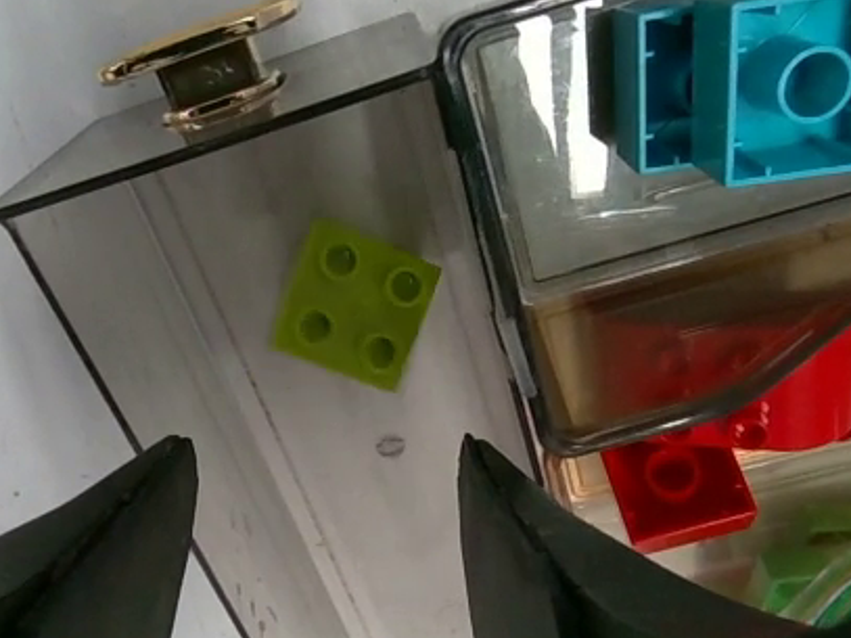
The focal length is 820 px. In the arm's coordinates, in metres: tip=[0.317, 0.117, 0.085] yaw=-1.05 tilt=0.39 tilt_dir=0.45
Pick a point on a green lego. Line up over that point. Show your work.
Green lego: pixel (356, 298)
Where the gripper would land: (328, 355)
Offset right in the picture ≈ 0.007 m
Offset up in the picture ≈ 0.012 m
Picture right, in the arm's axes = (cos(yaw), sin(yaw)) = (cos(-1.05), sin(-1.05)) = (0.498, -0.867)
Picture up, in the arm's axes = (-sin(yaw), cos(yaw)) = (0.867, 0.498)
Move = offset right * picture right + offset up * picture up = 0.007 * (0.498, -0.867) + 0.012 * (0.867, 0.498) = (0.014, 0.000) m
Target = tip + move = (0.317, 0.117) + (0.014, 0.000) = (0.331, 0.117) m
Distance to move = sqrt(0.014^2 + 0.000^2) = 0.014 m
Lined up to begin with (within 0.02 m)? 0.014 < 0.02, so yes
